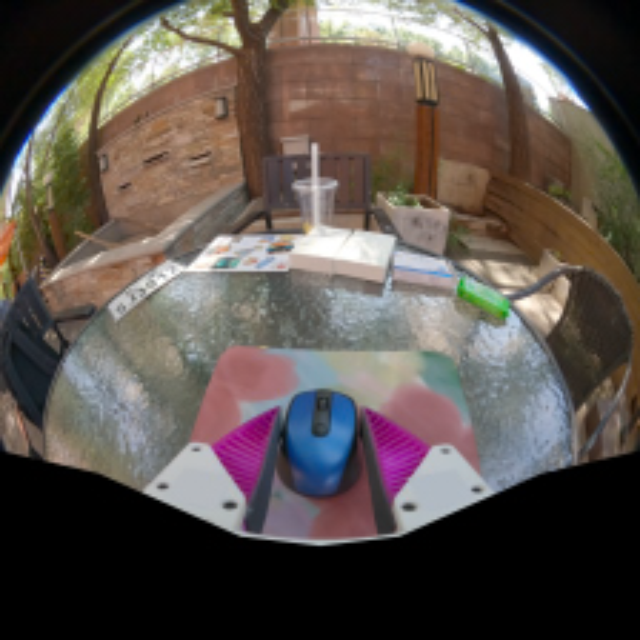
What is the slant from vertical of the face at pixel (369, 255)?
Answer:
approx. 89 degrees
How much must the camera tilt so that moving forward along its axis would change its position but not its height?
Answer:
approx. 42 degrees
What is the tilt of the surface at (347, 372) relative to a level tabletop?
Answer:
approx. 2 degrees
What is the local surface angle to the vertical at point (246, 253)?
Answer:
approx. 89 degrees
